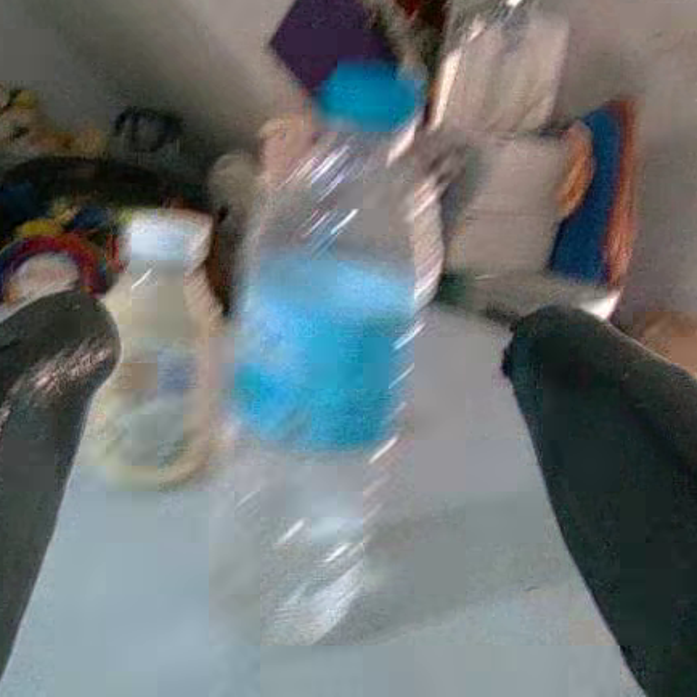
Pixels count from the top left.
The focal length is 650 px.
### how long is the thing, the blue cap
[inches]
about 1.4 inches

